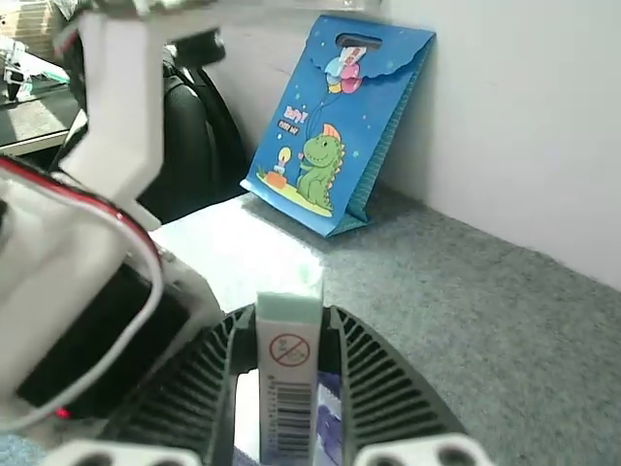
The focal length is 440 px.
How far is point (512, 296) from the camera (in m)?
0.430
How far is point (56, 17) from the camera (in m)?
1.593
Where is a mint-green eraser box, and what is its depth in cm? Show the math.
Pixel: (288, 374)
Edge pixels: (258, 363), (316, 363)
Apparent size = 316 - 258 = 58 px
True size ≈ 1.6 cm
Distance from the camera = focal length * true size / apparent size = 440 * 1.6 / 58 = 12.1 cm
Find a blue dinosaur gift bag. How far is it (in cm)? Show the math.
Pixel: (336, 126)
Edge pixels: (298, 222), (370, 21)
Apparent size = sqrt((370 - 298)^2 + (222 - 21)^2) = 214 px
True size ≈ 24.8 cm
Distance from the camera = focal length * true size / apparent size = 440 * 24.8 / 214 = 51.0 cm
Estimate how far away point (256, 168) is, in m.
0.592
